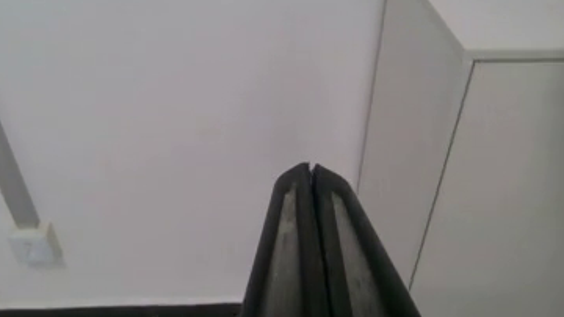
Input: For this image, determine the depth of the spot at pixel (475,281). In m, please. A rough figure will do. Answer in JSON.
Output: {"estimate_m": 0.64}
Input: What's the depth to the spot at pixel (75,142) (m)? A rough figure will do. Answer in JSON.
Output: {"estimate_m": 0.82}
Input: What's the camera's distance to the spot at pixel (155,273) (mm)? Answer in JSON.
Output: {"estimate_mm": 1028}
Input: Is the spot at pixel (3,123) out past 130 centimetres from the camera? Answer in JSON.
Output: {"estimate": false}
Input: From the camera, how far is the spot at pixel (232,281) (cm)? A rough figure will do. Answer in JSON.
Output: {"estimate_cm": 106}
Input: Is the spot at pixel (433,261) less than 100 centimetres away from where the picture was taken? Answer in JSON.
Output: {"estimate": true}
